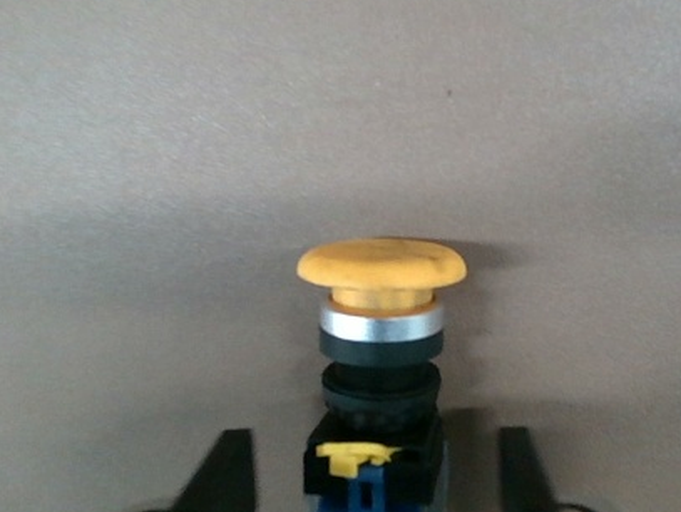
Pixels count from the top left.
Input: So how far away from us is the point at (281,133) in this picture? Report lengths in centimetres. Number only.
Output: 16.9
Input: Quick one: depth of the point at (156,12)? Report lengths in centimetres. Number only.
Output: 17.3
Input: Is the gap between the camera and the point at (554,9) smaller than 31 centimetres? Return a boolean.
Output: True
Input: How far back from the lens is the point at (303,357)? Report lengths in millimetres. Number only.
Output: 179
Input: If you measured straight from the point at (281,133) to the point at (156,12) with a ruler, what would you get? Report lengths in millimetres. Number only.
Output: 46
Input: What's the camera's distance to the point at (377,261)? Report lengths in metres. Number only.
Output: 0.143
